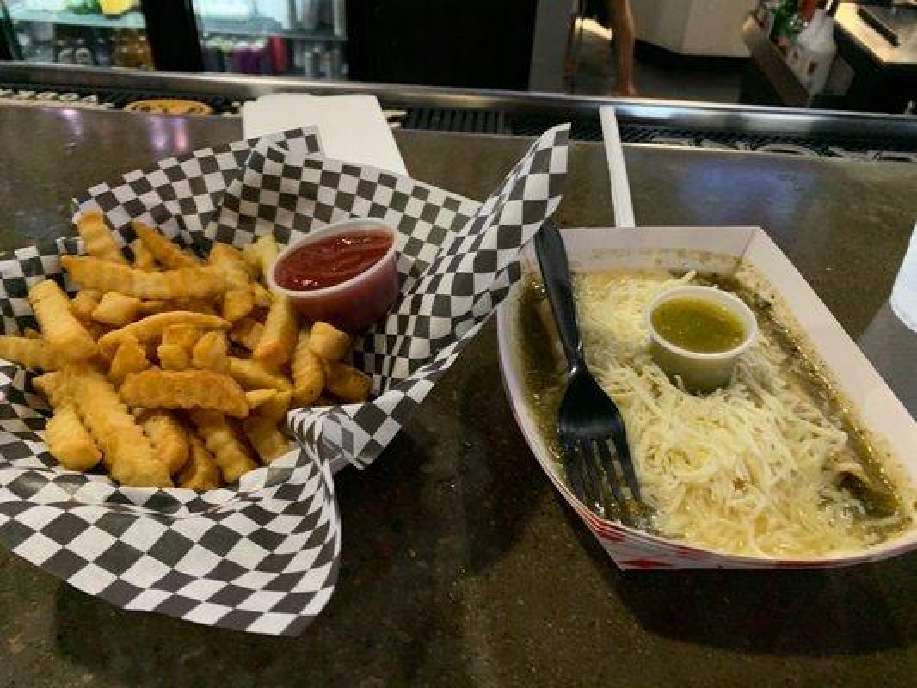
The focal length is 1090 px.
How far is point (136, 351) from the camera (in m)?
0.457
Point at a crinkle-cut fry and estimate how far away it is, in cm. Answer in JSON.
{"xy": [145, 279], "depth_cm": 48.2}
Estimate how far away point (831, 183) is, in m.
0.699
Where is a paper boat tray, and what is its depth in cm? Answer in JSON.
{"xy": [807, 320], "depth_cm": 52.2}
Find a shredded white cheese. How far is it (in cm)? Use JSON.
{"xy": [721, 437], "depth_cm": 46.8}
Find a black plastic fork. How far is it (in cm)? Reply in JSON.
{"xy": [587, 405], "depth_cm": 47.3}
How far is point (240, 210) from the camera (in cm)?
55.9
